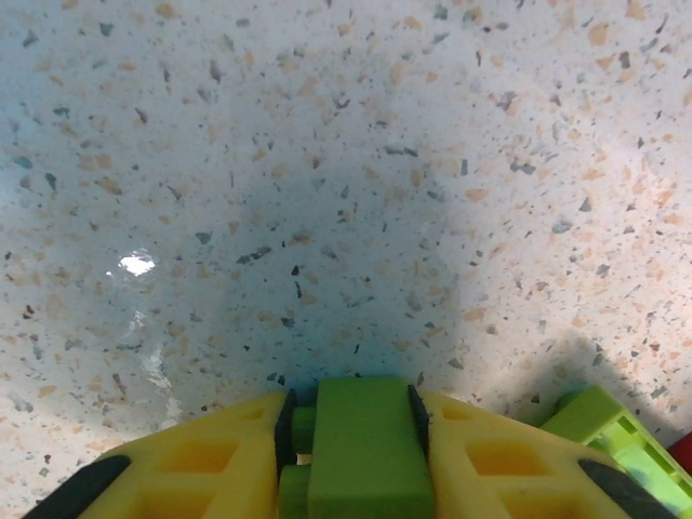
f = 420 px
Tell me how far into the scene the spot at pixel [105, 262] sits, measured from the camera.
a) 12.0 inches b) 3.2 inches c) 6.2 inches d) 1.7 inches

b

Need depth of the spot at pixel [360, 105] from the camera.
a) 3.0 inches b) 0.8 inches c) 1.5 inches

a

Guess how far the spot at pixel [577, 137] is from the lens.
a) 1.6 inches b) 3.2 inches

b

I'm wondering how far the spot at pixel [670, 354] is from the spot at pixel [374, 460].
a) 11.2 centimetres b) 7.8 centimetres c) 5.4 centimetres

b

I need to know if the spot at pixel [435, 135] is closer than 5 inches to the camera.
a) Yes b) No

a

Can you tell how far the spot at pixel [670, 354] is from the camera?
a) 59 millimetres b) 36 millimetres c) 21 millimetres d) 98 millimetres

d

